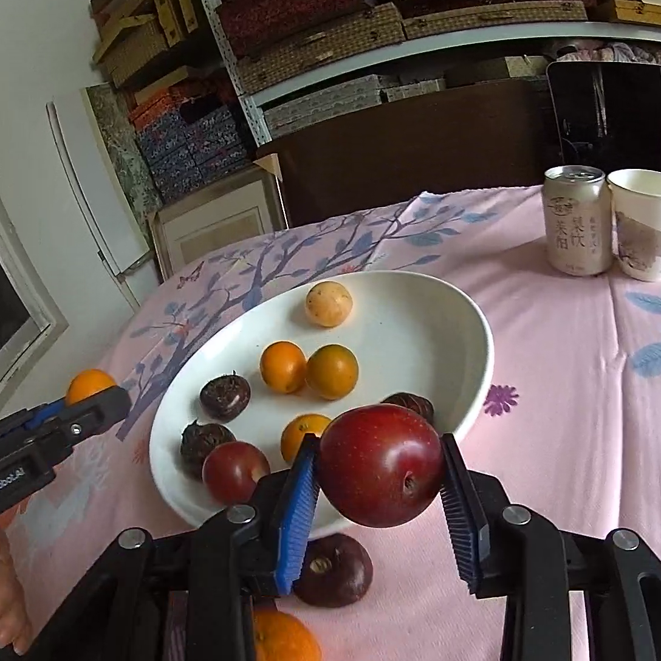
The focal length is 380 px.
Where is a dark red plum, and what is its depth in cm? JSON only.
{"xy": [381, 465], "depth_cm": 9.7}
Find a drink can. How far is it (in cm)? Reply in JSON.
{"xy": [576, 219], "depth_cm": 26.4}
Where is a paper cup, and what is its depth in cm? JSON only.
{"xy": [649, 225], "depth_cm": 22.7}
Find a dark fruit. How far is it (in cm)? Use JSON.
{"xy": [333, 571], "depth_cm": 15.4}
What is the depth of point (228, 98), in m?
1.084
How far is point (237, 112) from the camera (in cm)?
106.5
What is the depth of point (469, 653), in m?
0.121
